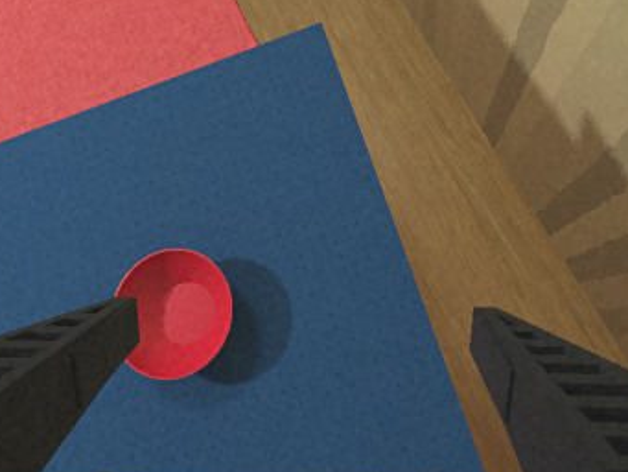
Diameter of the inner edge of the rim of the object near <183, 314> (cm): 9.4 centimeters
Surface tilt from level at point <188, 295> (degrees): 0°
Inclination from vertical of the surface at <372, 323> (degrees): 90°
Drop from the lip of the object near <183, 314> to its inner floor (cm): 2.7 centimeters
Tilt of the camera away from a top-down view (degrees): 15°
